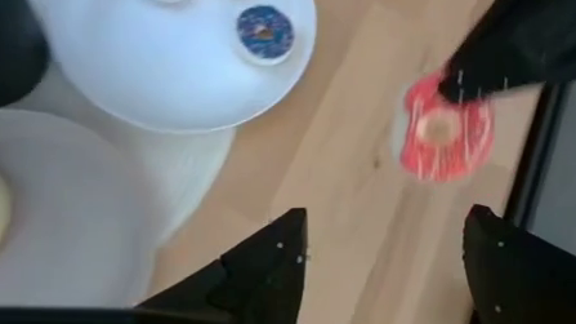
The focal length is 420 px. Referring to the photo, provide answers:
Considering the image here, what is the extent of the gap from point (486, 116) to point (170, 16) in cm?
26.7

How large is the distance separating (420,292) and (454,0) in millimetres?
277

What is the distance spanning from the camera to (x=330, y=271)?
1.066 feet

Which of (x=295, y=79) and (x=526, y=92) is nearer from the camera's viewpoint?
(x=295, y=79)

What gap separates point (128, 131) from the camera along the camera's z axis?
0.324 meters

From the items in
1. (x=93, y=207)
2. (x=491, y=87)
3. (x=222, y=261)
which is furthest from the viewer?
(x=93, y=207)

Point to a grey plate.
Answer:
[71, 214]

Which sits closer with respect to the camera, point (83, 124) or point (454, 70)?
point (454, 70)

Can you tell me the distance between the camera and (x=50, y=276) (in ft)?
0.977

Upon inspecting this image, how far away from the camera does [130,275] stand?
11.81 inches

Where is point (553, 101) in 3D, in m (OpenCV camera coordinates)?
(0.262, -0.060, 0.383)

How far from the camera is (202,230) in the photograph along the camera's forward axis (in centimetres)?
31.9

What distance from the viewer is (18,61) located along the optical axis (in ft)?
0.929

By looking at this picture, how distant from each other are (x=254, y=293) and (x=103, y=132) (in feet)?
0.960

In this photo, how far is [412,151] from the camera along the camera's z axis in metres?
0.174

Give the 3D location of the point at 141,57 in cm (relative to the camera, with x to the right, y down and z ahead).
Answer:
(-11.2, -8.1, 33.3)

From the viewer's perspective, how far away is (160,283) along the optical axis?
308 mm

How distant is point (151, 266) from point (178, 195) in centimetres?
5.6
